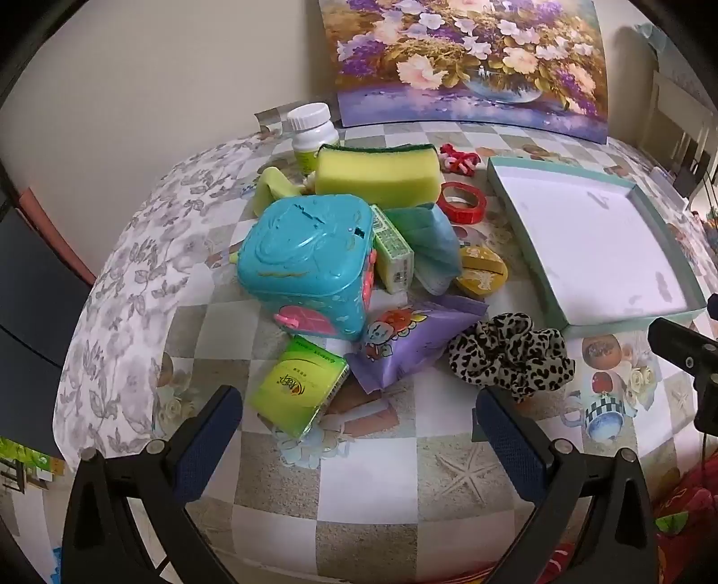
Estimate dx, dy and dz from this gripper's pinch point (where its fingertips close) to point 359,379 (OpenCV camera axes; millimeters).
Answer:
(1, 10, 38)

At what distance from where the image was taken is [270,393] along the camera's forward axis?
177 mm

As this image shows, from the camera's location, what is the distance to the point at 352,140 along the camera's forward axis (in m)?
0.390

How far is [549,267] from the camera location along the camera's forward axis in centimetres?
21.6

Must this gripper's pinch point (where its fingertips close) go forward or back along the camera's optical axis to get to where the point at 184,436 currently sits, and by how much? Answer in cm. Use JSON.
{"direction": "back", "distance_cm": 6.3}

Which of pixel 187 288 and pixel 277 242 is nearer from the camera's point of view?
pixel 277 242

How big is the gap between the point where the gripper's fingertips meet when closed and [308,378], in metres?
0.060

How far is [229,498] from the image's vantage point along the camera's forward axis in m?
0.158

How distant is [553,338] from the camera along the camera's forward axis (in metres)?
0.149

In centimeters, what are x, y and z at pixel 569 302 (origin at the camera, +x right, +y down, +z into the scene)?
(19.2, -0.6, 19.5)

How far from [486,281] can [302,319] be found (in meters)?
0.145

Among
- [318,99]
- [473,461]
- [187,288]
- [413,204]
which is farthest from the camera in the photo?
[318,99]

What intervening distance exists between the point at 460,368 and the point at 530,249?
13.2cm

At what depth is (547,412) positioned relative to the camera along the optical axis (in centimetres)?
15.8

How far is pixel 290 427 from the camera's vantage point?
6.46 inches

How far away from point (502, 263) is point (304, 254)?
167 mm

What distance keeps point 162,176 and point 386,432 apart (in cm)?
76.4

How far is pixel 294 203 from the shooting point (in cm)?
17.4

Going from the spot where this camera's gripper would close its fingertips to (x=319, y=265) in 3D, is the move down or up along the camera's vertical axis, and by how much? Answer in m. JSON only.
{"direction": "up", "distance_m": 0.058}

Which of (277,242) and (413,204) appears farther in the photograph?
(413,204)

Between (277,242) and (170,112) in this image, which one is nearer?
(277,242)

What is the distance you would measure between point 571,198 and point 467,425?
12.50 inches

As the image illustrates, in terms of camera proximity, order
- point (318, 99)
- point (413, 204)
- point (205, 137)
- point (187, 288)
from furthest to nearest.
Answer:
point (205, 137) > point (318, 99) > point (187, 288) > point (413, 204)

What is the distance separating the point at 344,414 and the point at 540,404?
0.147 meters

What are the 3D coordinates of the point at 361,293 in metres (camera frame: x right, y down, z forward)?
(0.002, -0.009, 0.171)

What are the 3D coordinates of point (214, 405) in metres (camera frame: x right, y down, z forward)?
(-0.052, 0.035, 0.087)

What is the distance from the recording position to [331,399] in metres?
0.192
